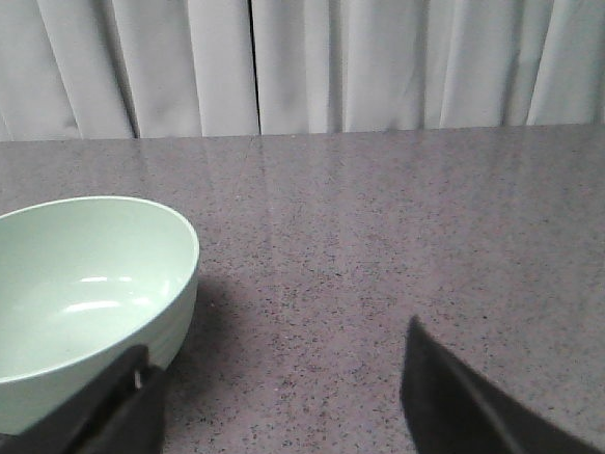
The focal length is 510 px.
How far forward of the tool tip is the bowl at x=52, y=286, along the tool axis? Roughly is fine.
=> Roughly 284 mm ahead of the tips.
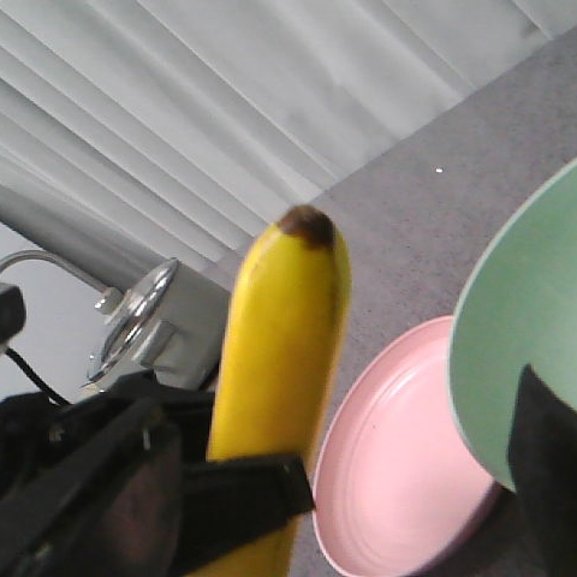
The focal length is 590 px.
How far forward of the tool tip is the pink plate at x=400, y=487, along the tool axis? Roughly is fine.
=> Roughly 247 mm ahead of the tips.
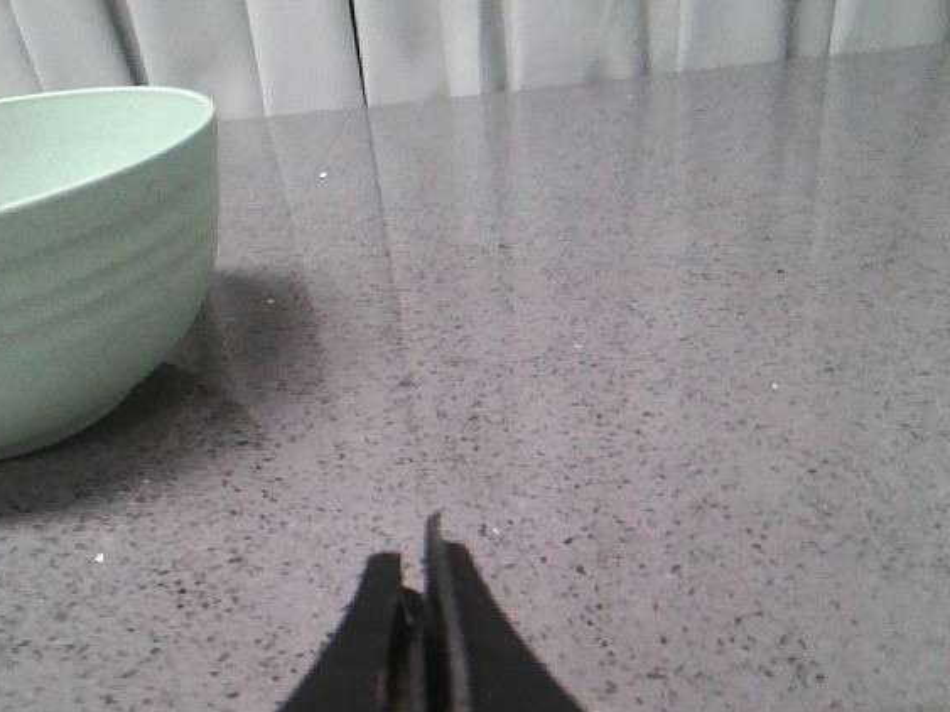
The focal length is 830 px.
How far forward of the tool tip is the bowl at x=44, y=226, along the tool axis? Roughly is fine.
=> Roughly 122 mm ahead of the tips.
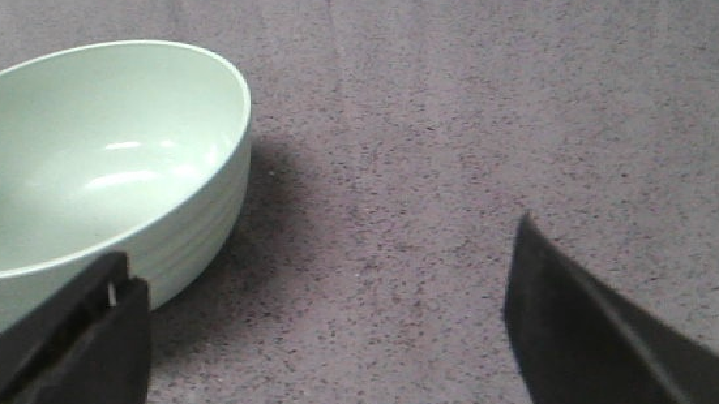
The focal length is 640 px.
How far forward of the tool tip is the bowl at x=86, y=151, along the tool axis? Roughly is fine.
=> Roughly 295 mm ahead of the tips.
